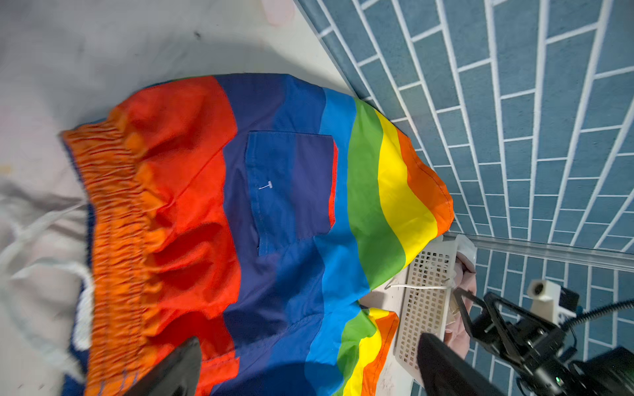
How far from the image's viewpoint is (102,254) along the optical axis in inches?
5.69

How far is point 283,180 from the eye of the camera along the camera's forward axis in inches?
10.41

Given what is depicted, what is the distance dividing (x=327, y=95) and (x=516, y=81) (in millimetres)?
245

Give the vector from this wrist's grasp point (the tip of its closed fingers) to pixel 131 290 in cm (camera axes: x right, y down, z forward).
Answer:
(-12.7, 0.0, 6.5)

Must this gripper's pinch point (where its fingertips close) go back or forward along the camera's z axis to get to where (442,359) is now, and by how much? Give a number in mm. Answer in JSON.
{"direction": "back", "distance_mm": 19}

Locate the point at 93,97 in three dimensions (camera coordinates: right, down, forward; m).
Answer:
(-0.154, -0.079, 0.159)

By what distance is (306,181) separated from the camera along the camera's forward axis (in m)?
0.285

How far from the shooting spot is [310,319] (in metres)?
0.294

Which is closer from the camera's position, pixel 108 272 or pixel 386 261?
pixel 108 272

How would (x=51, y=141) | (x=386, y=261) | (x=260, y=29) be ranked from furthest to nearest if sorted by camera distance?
(x=386, y=261) → (x=260, y=29) → (x=51, y=141)

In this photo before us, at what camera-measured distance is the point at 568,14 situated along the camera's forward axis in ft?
0.718

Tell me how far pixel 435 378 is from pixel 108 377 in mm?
203

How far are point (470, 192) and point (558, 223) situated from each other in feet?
0.696

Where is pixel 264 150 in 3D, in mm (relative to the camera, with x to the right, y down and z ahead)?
(-49, -64, 240)

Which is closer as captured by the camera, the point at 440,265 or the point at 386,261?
the point at 386,261

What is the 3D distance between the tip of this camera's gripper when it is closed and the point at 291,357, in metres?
0.236

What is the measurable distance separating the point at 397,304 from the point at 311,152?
1.481ft

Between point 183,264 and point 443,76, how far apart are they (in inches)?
15.33

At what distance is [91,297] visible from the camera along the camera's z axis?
153 millimetres

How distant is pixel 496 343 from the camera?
1.087 feet

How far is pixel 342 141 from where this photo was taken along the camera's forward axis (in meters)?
0.313

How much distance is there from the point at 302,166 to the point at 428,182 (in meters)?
0.239

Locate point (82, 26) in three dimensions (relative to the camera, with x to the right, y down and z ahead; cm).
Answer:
(-15.3, -12.0, 15.1)

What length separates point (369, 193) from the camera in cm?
35.3

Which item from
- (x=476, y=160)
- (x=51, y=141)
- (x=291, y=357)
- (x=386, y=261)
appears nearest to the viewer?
(x=51, y=141)

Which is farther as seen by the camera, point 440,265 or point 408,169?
point 440,265

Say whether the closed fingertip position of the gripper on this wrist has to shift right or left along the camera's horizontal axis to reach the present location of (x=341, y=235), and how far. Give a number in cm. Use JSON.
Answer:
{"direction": "right", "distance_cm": 4.8}
